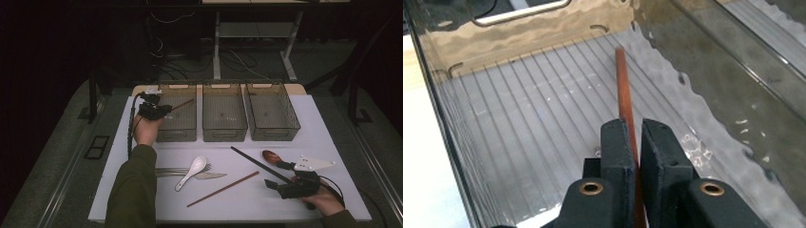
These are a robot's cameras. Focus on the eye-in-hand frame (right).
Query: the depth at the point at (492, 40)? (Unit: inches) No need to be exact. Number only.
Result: 9
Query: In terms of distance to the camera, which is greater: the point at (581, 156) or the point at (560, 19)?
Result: point at (560, 19)
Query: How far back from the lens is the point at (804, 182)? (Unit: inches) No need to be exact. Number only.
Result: 7
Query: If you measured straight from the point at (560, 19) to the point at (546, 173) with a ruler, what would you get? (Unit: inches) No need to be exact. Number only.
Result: 6
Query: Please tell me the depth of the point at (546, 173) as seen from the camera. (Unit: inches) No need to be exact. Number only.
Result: 7
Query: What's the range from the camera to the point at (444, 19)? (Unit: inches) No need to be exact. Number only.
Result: 8
